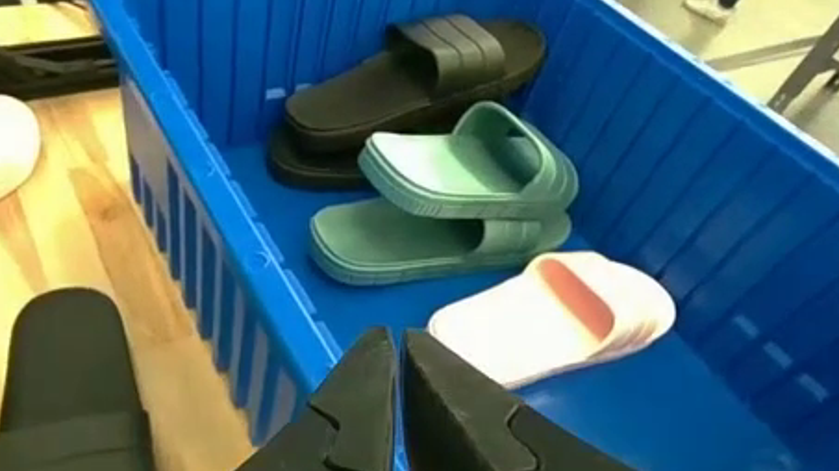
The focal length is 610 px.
Input: If someone accidentally deleted half the image and the black slide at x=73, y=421 vanished, which half went, left or right?
[A] left [B] right
Output: A
Input: Is the black slide closer to the image's left edge than to its right edge?
[A] yes [B] no
Output: A
